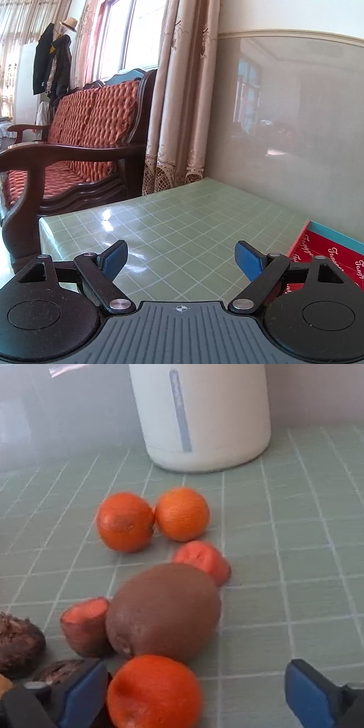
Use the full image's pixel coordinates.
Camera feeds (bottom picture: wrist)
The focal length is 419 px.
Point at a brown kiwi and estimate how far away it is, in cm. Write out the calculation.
Position in the image: (164, 618)
Endpoints: (108, 604), (219, 618)
Size in pixels = sqrt((219 - 108)^2 + (618 - 604)^2) = 112 px
Actual size: about 5.3 cm
Depth = focal length * actual size / size in pixels = 419 * 5.3 / 112 = 19.8 cm
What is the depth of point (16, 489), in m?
0.436
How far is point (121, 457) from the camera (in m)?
0.457
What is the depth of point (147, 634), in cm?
18.2
